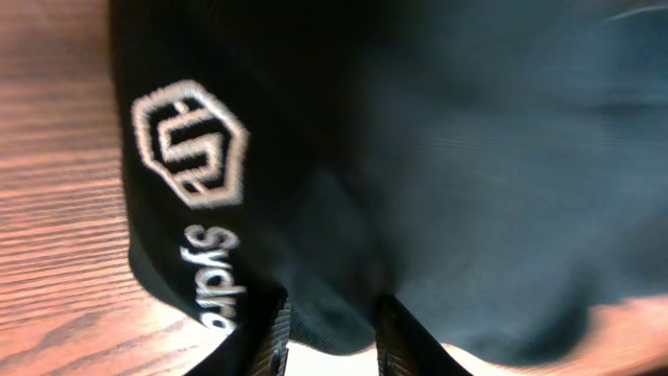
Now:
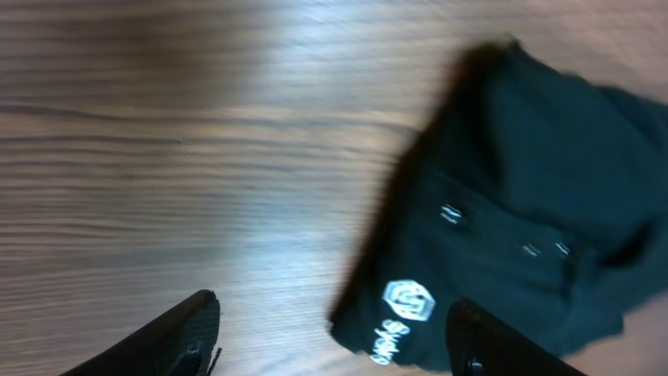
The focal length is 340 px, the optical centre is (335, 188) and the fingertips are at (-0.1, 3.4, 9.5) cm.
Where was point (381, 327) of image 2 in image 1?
[189, 243]
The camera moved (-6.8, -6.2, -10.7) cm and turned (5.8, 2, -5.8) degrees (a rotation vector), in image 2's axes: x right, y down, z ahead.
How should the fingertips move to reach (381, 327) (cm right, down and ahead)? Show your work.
Match in image 1: (189, 243)
Lens distortion: small
Without the rotation = (189, 243) rotated by (-5.8, -2, 5.8) degrees = (165, 264)
Disparity in x = 165 - 381 = -216 px
Pixels from centre = 165 - 335 = -170 px
Depth = (focal length * move right - pixels from centre * move ahead) / disparity = (340 * (-6.8) - (-170) * (-10.7)) / (-216) = (-2312 - 1819) / (-216) = -4131 / (-216) = 19.1 cm
Right of the camera = (x - centre x) * depth / focal length = (381 - 335) * 19.1 / 340 = 2.6 cm
Down from the camera = (y - centre y) * depth / focal length = (327 - 188) * 19.1 / 340 = 7.8 cm
From the fingertips = (right, down, depth) - fingertips = (2.6, 7.8, 19.1) - (-0.1, 3.4, 9.5) = (2.7, 4.4, 9.6) cm
Would the fingertips close on that exact spot? no
